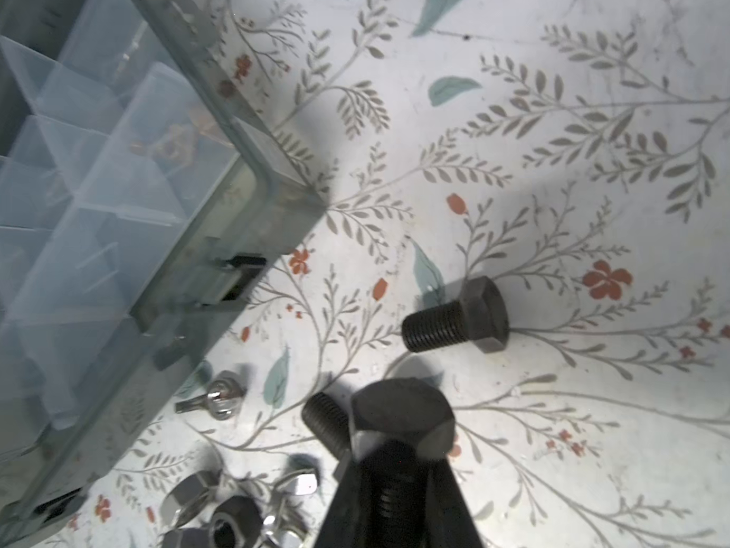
- relative depth the spot at (27, 113) wrt the spot at (528, 278): 10.3 cm
- depth to the spot at (712, 547): 10.6 cm
- lens-to-table seen at (679, 398) distance: 11.1 cm
- the spot at (175, 366) or the spot at (608, 230) in front: the spot at (608, 230)
- the spot at (684, 451) observed depth: 11.0 cm
- straight-line distance the spot at (175, 366) to the table seen at (679, 398): 22.1 cm
- depth of the spot at (79, 547): 26.9 cm
